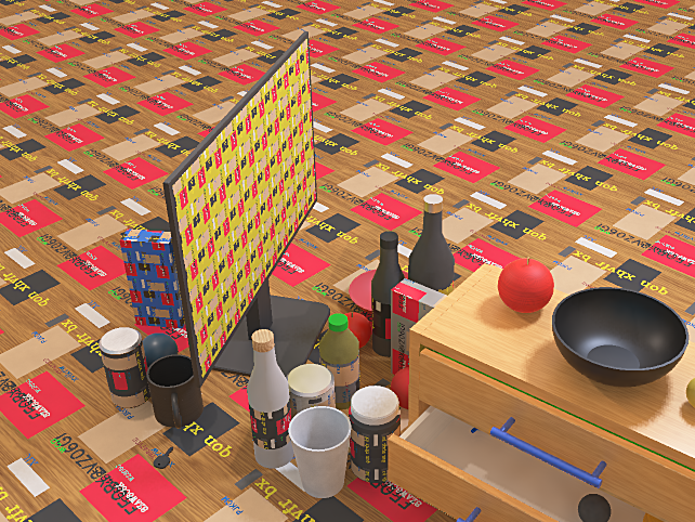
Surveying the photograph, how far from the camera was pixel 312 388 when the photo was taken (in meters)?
1.338

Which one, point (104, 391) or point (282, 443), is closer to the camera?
point (282, 443)

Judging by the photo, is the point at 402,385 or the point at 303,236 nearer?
the point at 402,385

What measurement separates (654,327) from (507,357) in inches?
7.22

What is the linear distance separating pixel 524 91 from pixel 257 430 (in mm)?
1497

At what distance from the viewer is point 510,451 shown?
1.216 meters

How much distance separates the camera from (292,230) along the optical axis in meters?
1.637

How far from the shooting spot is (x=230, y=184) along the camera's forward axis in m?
1.322

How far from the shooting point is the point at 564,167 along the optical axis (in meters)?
2.108

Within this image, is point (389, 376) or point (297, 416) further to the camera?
point (389, 376)

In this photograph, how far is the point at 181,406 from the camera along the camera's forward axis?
1.413 m

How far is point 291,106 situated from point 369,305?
1.311 feet

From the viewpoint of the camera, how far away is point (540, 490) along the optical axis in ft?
3.800

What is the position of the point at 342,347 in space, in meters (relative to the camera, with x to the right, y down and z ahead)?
(-0.008, 0.133, 1.392)

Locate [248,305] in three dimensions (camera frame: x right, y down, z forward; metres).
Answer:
(-0.162, 0.073, 1.470)

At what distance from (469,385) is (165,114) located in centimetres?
155.4

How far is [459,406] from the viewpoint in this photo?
3.704 ft
